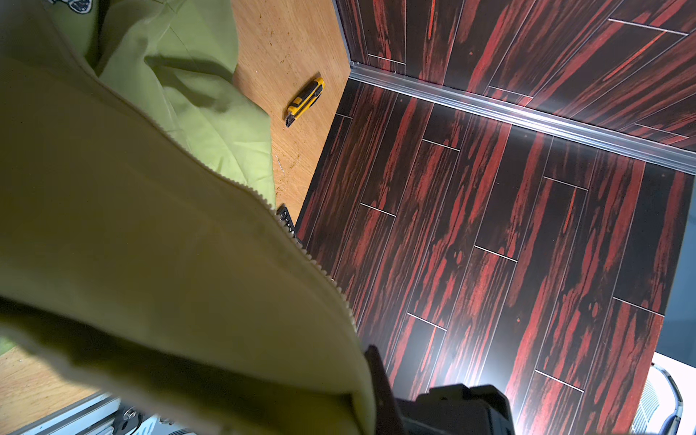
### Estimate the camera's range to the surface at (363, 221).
71.6 centimeters.

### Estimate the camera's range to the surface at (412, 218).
69.6 centimeters.

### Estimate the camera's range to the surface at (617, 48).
42.2 centimeters.

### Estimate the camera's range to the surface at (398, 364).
66.5 centimeters.

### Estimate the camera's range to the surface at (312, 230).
73.6 centimeters.

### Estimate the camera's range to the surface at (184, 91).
24.9 centimeters.

